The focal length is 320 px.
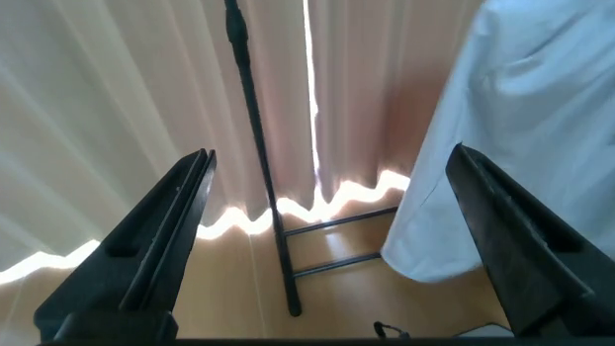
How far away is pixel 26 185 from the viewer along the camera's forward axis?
823mm

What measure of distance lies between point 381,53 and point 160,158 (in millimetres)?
649

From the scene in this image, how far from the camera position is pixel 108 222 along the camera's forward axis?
1.023 m

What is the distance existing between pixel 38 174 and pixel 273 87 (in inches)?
25.47

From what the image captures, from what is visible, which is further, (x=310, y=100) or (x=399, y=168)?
(x=399, y=168)

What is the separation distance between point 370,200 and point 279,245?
39.7 cm

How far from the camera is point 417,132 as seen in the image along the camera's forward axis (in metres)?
1.057

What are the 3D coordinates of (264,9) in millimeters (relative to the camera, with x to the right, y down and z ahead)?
(-93, -352, 682)

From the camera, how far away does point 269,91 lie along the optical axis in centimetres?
85.3

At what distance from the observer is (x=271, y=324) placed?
3.289 ft

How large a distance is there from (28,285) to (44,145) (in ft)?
2.202

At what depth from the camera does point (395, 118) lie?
98.6cm

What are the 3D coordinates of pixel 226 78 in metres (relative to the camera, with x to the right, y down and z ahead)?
(-0.193, -0.226, 0.759)

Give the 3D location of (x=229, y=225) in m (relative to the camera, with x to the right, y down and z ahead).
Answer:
(-0.297, 0.201, 1.220)

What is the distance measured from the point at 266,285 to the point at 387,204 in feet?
1.759

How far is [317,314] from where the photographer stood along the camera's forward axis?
39.74 inches

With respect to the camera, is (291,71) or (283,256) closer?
(291,71)

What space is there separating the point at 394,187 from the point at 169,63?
896 millimetres

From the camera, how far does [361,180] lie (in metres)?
1.179

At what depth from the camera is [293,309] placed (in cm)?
100.8
